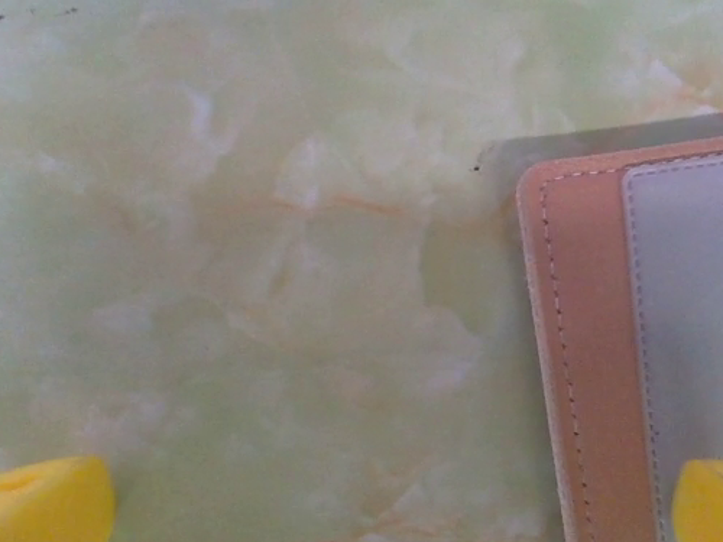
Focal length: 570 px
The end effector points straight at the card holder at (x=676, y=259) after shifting 1.8 inches to the right and 1.1 inches up.
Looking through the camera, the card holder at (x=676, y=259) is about 3.7 inches away.
